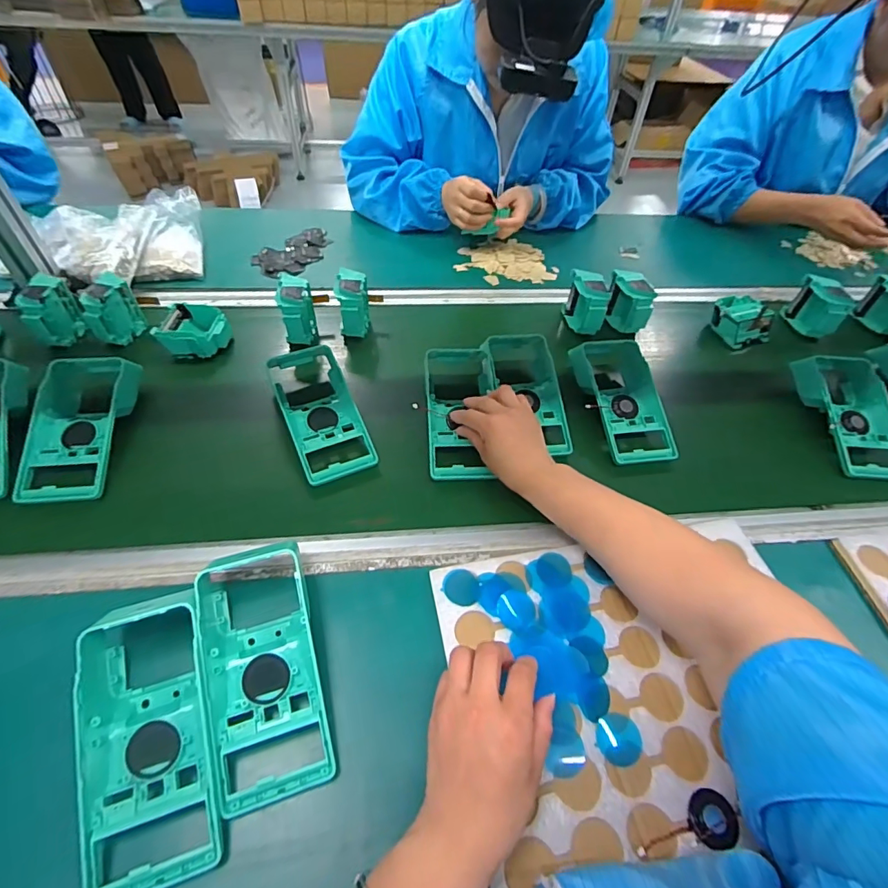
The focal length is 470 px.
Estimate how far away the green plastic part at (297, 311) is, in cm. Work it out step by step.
Edge pixels: (288, 274), (301, 348)
Physical size ≈ 10.5 cm
Size in pixels = sqrt((301 - 288)^2 + (348 - 274)^2) = 75 px
Distance from the camera = focal length * physical size / size in pixels = 470 * 10.5 / 75 = 65.8 cm
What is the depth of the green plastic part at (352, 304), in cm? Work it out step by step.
Edge pixels: (348, 269), (357, 339)
Physical size ≈ 10.2 cm
Size in pixels = sqrt((357 - 348)^2 + (339 - 269)^2) = 71 px
Distance from the camera = focal length * physical size / size in pixels = 470 * 10.2 / 71 = 67.5 cm
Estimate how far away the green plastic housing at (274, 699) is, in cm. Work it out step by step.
Edge pixels: (237, 553), (281, 801)
Physical size ≈ 19.9 cm
Size in pixels = sqrt((281 - 237)^2 + (801 - 553)^2) = 252 px
Distance from the camera = focal length * physical size / size in pixels = 470 * 19.9 / 252 = 37.1 cm
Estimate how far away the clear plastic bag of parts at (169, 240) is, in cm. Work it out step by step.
Edge pixels: (176, 189), (176, 280)
Physical size ≈ 15.1 cm
Size in pixels = 280 - 189 = 91 px
Distance from the camera = focal length * physical size / size in pixels = 470 * 15.1 / 91 = 78.0 cm
